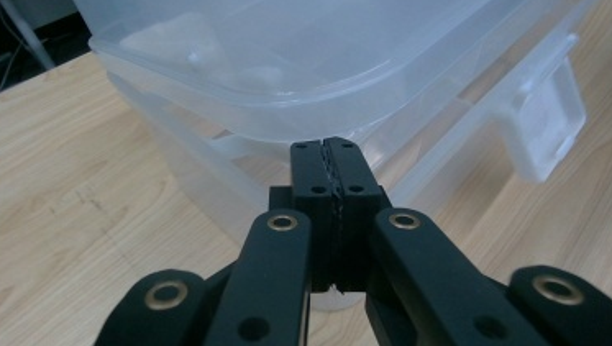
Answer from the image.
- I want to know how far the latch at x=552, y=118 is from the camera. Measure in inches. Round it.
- Roughly 8 inches
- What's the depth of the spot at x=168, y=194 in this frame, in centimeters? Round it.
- Roughly 26 centimeters
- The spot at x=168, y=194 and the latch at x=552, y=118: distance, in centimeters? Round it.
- Roughly 26 centimeters
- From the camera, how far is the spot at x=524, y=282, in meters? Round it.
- Roughly 0.06 meters
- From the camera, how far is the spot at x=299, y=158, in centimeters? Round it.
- Roughly 11 centimeters
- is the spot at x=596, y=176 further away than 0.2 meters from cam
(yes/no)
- Yes
